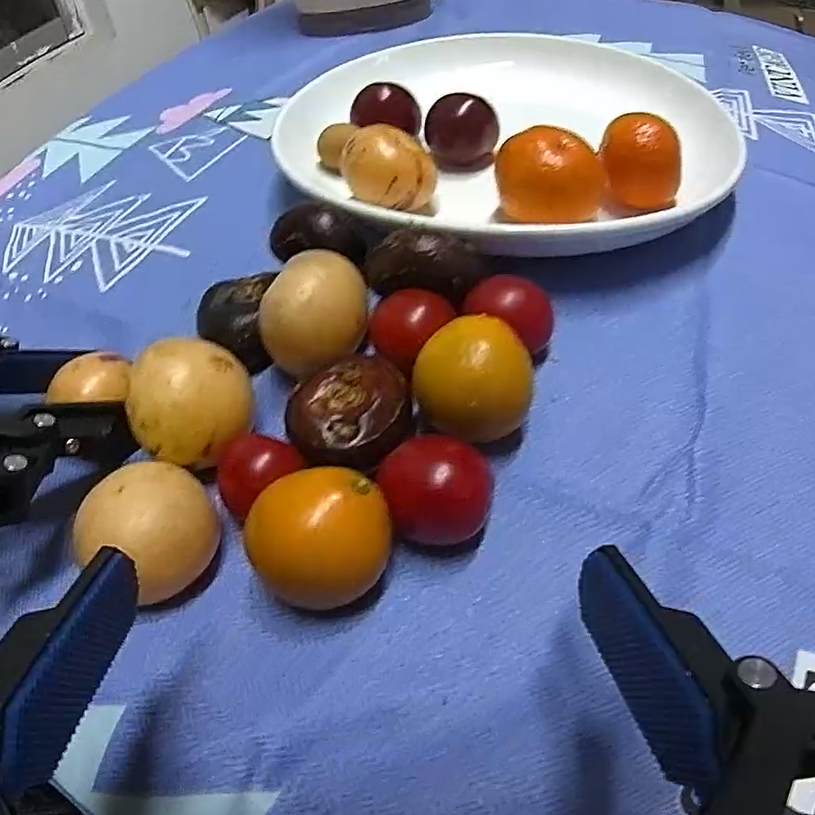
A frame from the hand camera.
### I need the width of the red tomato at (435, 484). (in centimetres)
2.9 cm or so.

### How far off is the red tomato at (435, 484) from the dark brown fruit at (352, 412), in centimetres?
Around 3.9 cm, point to point.

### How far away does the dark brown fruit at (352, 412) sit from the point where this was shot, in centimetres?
It's 17.5 cm away.

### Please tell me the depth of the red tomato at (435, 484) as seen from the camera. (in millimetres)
Maybe 147 mm.

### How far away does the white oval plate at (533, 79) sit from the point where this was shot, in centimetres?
Somewhere near 33.9 cm.

